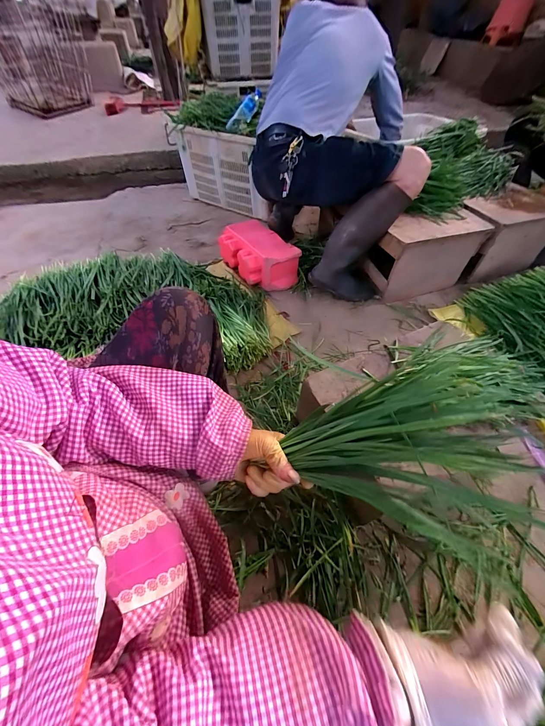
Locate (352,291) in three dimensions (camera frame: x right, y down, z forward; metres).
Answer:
(0.306, -0.273, 1.089)

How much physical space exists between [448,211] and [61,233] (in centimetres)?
172.6

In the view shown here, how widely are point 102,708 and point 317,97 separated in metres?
1.325

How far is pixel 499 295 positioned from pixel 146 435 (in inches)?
48.12

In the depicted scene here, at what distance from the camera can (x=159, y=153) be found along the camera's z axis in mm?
1795

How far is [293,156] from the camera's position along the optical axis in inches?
35.53

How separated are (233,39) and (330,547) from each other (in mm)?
2240

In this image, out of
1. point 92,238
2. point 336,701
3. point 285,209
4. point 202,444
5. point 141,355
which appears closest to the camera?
point 336,701

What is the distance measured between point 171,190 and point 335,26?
110.9cm

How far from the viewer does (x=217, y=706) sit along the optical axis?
22.7 cm

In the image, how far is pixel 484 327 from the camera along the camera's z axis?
0.980 meters

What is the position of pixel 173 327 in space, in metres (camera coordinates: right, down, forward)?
(-0.133, -0.047, 0.382)

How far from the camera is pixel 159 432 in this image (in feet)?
1.084

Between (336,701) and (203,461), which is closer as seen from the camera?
(336,701)

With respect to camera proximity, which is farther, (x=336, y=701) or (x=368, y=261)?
(x=368, y=261)

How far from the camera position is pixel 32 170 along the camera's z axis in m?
1.673

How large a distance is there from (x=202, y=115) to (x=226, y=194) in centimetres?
32.4

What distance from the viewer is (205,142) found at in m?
1.277

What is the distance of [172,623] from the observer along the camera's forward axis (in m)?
0.292

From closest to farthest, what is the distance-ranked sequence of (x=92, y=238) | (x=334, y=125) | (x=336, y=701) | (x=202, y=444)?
(x=336, y=701), (x=202, y=444), (x=334, y=125), (x=92, y=238)

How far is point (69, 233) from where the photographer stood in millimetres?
1395

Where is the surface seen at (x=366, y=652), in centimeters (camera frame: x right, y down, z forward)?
(8.0, 24.6, 24.1)

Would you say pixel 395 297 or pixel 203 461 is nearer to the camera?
pixel 203 461
